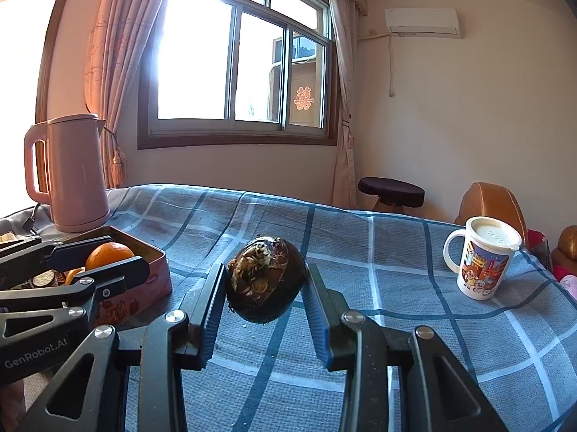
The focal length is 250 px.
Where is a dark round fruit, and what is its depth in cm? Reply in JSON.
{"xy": [266, 274], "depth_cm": 10.2}
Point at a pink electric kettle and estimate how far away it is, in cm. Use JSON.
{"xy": [76, 197], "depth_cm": 38.2}
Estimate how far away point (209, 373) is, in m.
0.164
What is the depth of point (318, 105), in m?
2.193
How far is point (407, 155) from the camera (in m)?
2.062
